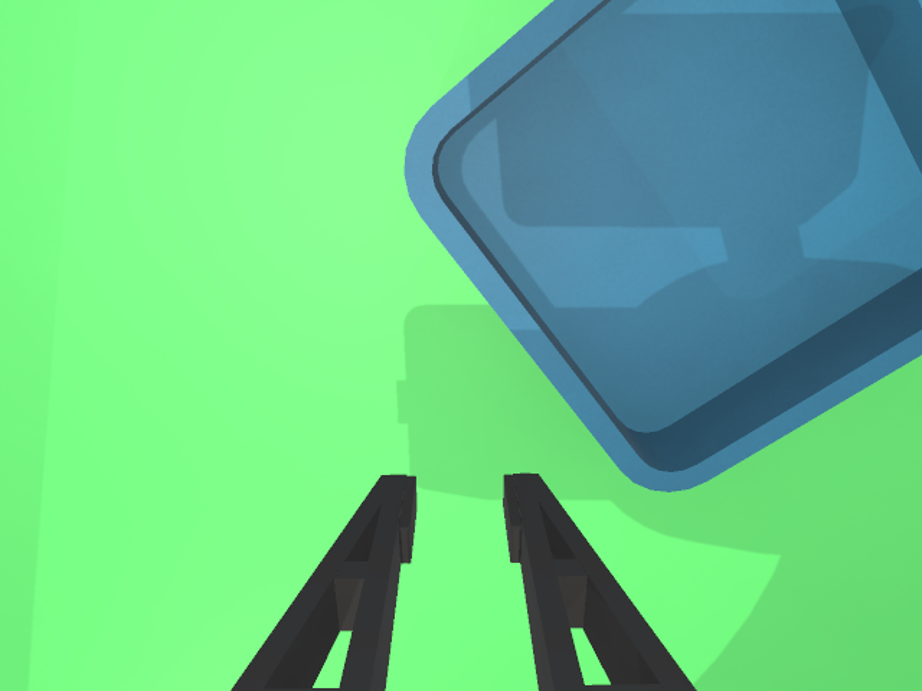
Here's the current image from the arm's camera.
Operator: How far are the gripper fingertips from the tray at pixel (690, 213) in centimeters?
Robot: 7.9 centimeters
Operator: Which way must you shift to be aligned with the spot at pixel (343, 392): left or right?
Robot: left
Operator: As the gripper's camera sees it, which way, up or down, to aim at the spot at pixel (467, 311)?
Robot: up
